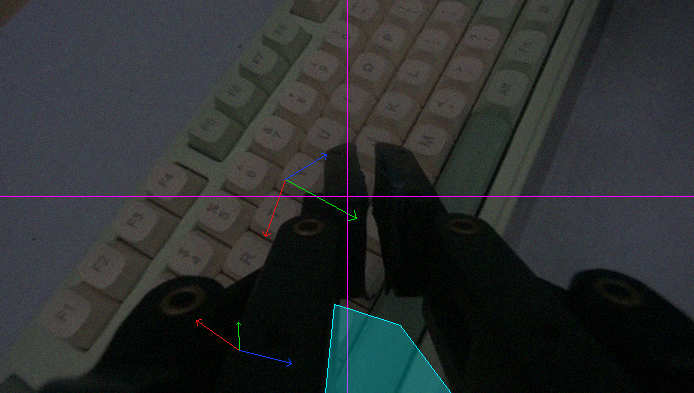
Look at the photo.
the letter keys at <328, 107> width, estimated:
0.7 inches
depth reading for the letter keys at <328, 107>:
5.9 inches
